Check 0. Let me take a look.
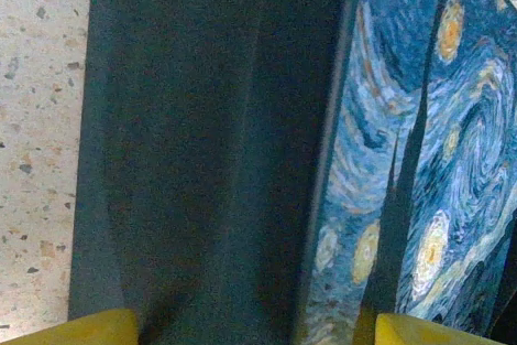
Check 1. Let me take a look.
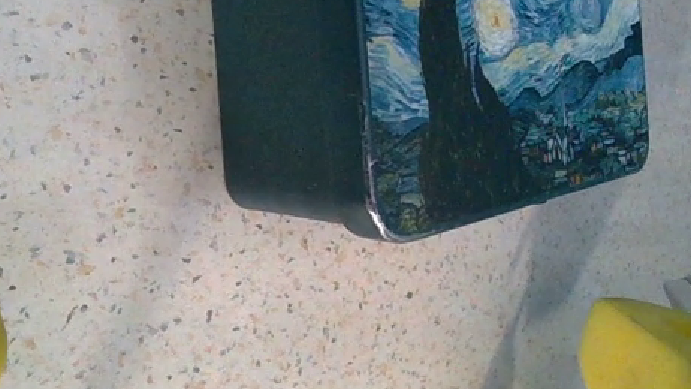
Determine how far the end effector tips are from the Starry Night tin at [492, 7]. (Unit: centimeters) approximately 12.9 cm
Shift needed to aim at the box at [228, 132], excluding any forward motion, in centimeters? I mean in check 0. left by 0.5 cm, then up by 4.6 cm
